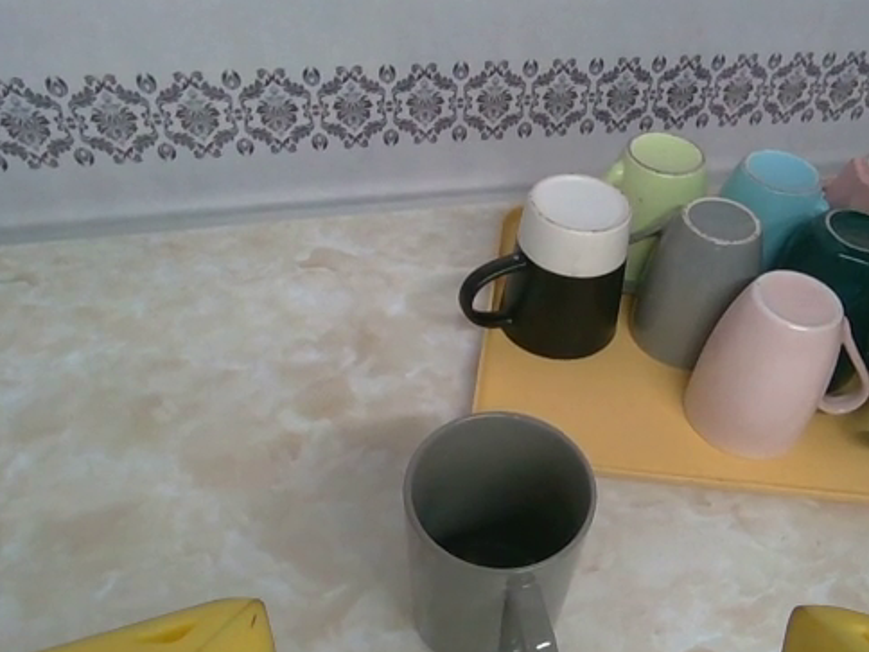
**Question:** Hauling the pale pink mug at (756, 390) over to the grey mug at (496, 485), which side of the pale pink mug at (756, 390) is the trailing side, right or left?
**Answer:** right

**Question:** Splitting the picture with one vertical line so the grey mug at (496, 485) and the light blue mug at (776, 184) land on different sides, which side gets the grey mug at (496, 485): right or left?
**Answer:** left

**Question:** Starting from the middle of the photo, should the arm slide left or right to avoid the light green mug at (661, 167)?
**Answer:** left

